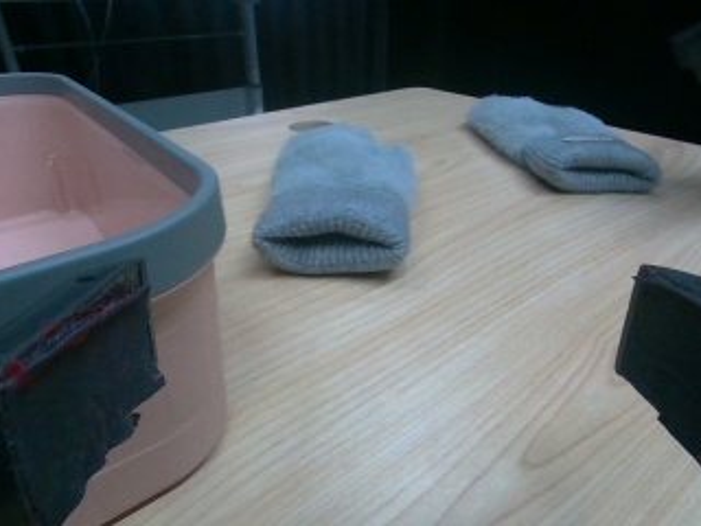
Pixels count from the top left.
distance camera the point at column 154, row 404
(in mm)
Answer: Estimated at 126 millimeters.
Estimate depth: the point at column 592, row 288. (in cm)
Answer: I'd estimate 24.6 centimeters.
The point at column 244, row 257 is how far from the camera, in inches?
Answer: Looks like 10.7 inches.
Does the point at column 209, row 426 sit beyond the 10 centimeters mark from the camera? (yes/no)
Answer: Yes.
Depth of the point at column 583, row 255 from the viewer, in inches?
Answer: I'd estimate 10.8 inches.
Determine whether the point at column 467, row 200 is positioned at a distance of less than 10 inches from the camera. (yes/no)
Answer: No.
